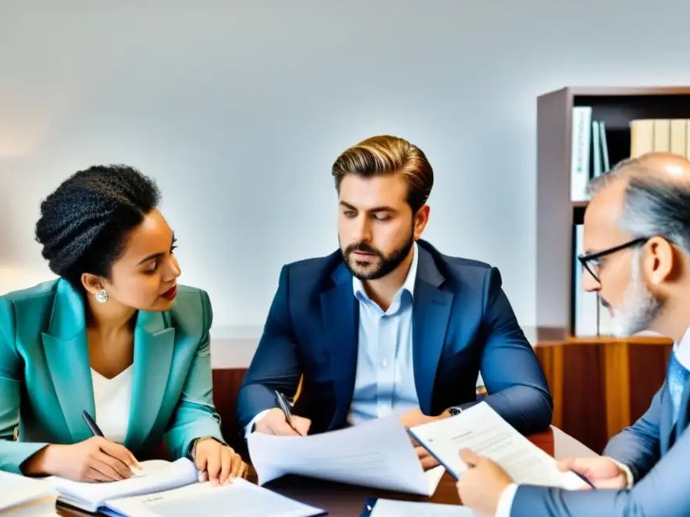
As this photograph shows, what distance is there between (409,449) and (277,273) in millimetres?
2227

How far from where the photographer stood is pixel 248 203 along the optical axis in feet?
11.9

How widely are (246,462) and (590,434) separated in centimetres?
185

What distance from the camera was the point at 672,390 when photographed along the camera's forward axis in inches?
61.5

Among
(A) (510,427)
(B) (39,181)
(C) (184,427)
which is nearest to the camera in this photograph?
(A) (510,427)

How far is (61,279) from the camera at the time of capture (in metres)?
2.03

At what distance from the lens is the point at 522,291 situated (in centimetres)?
372

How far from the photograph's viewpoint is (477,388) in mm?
2471

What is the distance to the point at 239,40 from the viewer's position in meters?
3.58

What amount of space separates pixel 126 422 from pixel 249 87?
6.38 feet

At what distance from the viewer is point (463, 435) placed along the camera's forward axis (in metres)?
1.45

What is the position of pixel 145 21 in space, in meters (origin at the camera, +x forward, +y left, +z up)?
(3.55, 0.84, 1.00)

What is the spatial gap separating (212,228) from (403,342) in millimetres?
1572

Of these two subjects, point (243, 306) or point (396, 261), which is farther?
point (243, 306)

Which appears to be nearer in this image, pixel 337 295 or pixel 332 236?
pixel 337 295

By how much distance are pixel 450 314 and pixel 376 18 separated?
183 centimetres

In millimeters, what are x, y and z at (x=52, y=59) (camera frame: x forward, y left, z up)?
(3525, 1220, 830)

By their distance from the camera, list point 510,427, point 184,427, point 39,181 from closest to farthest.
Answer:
point 510,427
point 184,427
point 39,181

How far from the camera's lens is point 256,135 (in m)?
3.61

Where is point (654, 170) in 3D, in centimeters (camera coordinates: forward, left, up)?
(145, -54, 15)

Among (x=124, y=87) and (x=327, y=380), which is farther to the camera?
(x=124, y=87)

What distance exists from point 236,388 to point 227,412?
10 centimetres

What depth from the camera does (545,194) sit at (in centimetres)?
354
